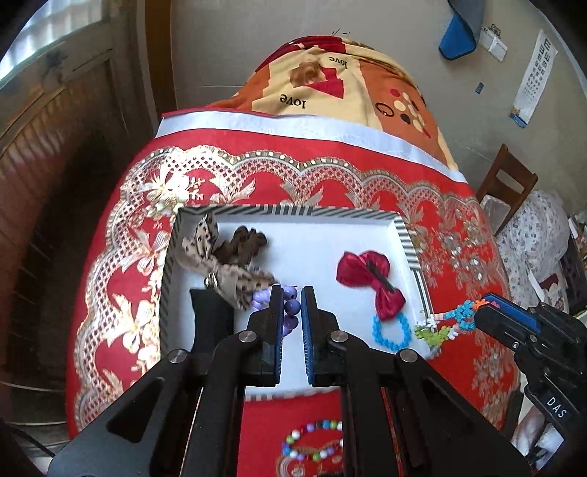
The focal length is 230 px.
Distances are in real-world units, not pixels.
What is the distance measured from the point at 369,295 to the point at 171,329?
0.819 feet

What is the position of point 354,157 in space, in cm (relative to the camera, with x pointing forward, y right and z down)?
(36.7, 11.1, -14.5)

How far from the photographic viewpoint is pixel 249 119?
353 mm

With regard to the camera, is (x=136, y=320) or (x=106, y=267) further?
(x=106, y=267)

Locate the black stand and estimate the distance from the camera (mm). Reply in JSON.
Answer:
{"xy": [213, 316], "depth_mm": 208}

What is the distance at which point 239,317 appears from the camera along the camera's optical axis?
9.65 inches

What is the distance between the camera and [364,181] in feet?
1.197

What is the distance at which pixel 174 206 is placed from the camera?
0.309m

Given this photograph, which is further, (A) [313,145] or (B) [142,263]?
(A) [313,145]

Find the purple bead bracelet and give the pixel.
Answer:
(292,306)

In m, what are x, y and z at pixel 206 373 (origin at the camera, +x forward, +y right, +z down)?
(0.065, -0.029, 0.046)

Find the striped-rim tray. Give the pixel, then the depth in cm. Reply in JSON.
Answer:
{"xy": [286, 211], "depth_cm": 30.2}

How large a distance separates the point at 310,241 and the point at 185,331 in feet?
0.654

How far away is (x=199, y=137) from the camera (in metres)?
0.334

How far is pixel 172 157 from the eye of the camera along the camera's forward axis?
322mm

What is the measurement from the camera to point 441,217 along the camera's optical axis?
1.296 feet

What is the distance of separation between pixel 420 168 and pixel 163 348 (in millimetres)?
519

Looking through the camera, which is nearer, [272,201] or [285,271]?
[285,271]

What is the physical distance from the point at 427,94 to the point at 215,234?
0.775 meters

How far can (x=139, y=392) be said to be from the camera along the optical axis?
47 mm

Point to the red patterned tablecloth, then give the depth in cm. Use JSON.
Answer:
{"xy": [330, 165], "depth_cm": 35.7}
